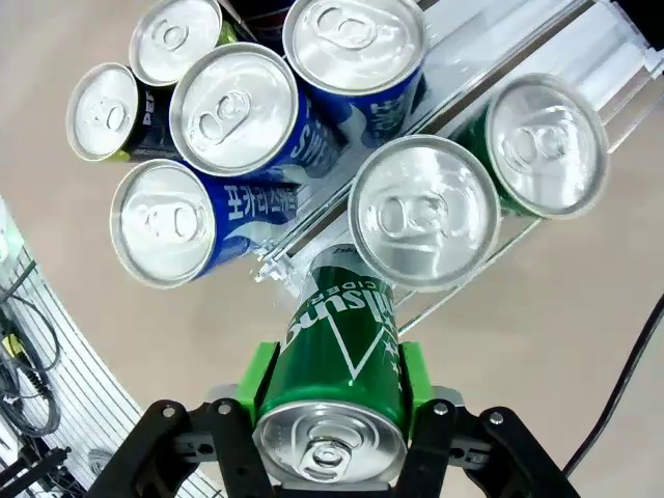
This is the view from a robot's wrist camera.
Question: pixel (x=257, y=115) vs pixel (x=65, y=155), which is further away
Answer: pixel (x=65, y=155)

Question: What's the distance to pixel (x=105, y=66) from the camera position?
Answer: 14.9 cm

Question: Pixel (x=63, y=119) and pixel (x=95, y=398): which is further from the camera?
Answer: pixel (x=95, y=398)

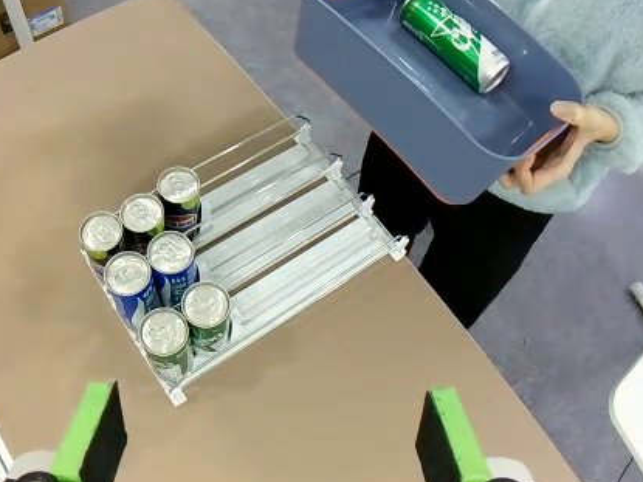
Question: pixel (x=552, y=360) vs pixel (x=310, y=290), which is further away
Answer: pixel (x=552, y=360)

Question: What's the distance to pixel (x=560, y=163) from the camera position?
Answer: 52.7 cm

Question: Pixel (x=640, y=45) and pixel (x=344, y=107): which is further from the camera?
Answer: pixel (x=344, y=107)

